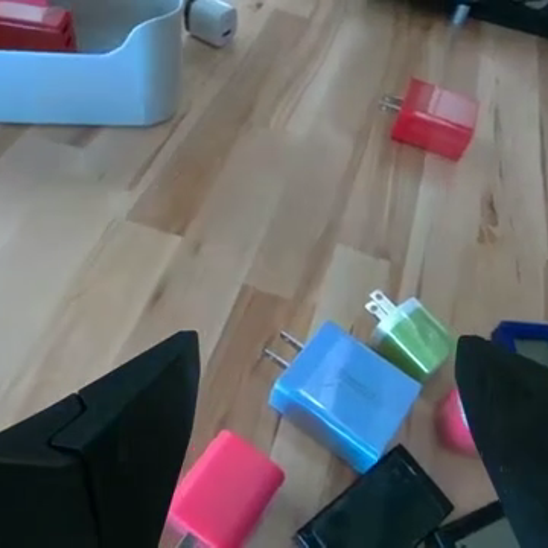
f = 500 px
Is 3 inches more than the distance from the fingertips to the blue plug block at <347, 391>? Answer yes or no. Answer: no
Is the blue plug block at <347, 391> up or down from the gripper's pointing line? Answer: down
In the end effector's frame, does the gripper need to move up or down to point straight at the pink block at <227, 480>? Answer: down
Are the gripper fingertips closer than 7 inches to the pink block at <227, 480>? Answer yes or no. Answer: yes
